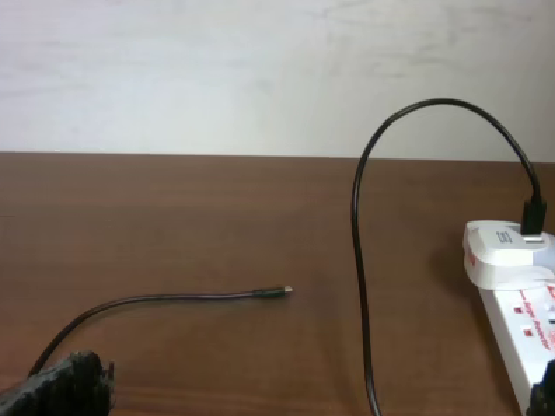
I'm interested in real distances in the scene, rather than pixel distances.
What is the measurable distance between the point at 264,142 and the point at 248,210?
0.152m

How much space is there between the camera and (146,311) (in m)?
0.371

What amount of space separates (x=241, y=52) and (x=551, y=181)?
1.385ft

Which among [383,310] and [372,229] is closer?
[383,310]

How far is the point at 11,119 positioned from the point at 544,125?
0.714m

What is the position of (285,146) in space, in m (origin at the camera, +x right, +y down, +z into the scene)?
(0.013, -0.084, 0.625)

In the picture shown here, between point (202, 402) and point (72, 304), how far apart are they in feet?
0.511

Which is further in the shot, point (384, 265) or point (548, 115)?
point (548, 115)

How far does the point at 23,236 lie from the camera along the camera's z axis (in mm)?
479

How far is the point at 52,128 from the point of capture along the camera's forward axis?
2.137 ft

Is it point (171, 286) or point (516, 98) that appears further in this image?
point (516, 98)

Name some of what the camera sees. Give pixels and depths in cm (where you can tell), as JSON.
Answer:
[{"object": "white wall", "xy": [231, 45], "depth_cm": 56.8}, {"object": "cable", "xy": [365, 310]}, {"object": "socket", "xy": [547, 328], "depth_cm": 28.9}]

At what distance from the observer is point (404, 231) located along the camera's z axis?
17.86 inches

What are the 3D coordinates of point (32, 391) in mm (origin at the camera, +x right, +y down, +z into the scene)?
(-39, 30, 78)

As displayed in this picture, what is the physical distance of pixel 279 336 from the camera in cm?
33.7

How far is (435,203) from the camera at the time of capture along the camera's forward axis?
50.1 centimetres

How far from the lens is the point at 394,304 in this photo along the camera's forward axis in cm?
36.0

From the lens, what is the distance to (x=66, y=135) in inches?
25.73
